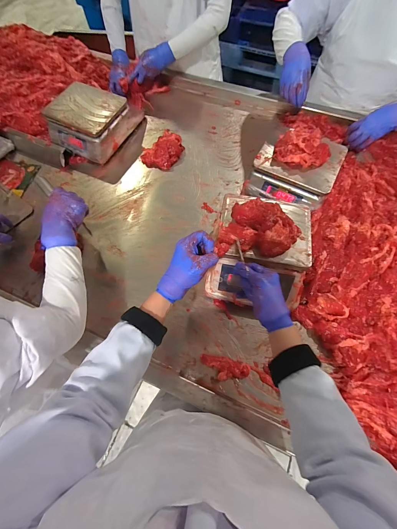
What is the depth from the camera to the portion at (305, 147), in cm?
67.8
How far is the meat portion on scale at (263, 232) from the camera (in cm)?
53.5
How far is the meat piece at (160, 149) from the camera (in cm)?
84.8
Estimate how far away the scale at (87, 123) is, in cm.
84.7
